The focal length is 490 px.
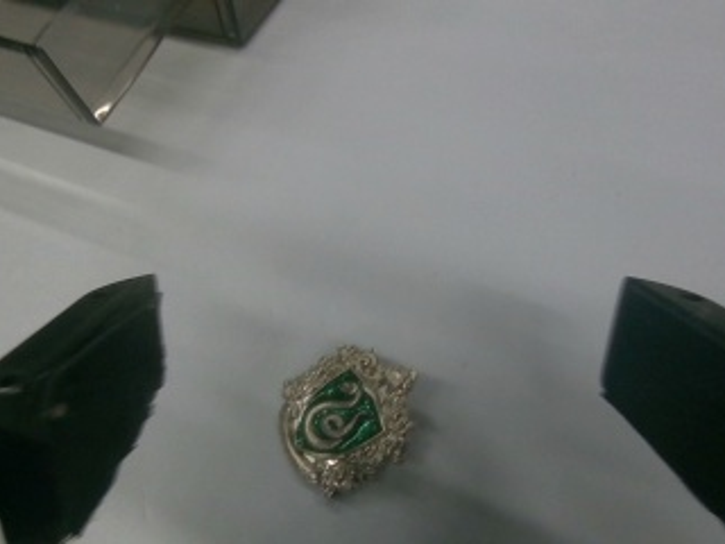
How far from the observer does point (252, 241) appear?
0.537 feet

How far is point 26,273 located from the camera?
6.23 inches

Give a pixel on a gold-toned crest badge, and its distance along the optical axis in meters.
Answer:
[347,415], 0.125 meters

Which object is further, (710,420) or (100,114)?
(100,114)

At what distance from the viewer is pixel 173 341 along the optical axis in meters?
0.15

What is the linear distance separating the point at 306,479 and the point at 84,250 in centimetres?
10.8

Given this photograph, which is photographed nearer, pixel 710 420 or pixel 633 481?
pixel 710 420

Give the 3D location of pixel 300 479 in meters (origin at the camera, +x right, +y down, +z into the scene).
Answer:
(-0.016, 0.054, 0.127)

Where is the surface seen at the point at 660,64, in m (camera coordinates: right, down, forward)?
(0.118, -0.083, 0.202)

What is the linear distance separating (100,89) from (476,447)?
153 mm

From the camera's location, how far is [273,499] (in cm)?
12.5

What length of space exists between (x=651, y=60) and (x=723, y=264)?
0.10 m

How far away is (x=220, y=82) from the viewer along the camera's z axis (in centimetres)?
20.3

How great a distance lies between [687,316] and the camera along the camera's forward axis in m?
0.08

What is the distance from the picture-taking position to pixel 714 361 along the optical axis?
0.07 m

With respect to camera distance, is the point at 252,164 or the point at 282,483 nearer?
the point at 282,483

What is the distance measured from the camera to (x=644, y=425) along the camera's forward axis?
87 mm

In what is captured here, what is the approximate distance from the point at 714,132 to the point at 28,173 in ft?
0.84
